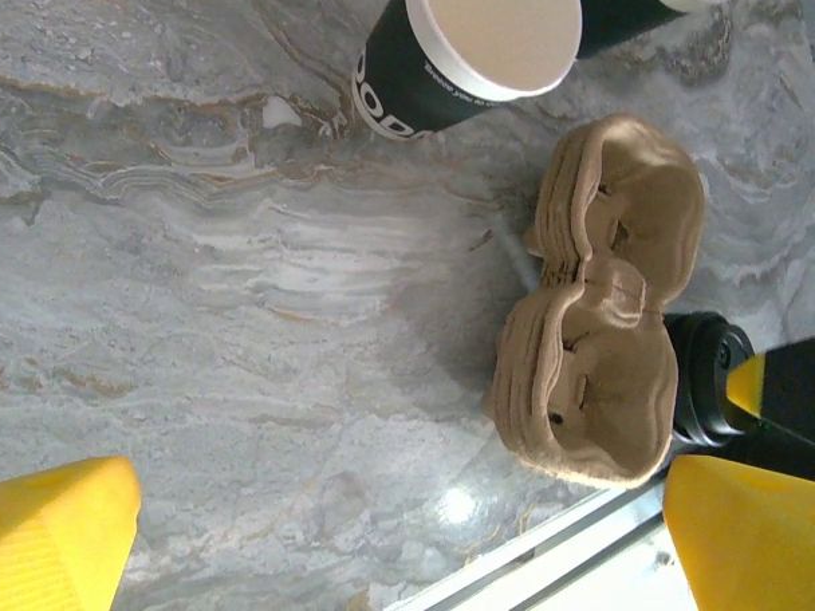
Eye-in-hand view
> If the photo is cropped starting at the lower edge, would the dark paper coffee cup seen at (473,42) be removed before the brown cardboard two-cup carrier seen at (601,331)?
No
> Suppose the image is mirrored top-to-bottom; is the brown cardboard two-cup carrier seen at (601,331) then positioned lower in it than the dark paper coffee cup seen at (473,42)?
No
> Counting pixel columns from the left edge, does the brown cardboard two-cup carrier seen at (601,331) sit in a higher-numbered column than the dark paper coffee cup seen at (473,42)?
Yes
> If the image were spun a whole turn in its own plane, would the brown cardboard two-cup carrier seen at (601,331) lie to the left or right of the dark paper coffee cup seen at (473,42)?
Right
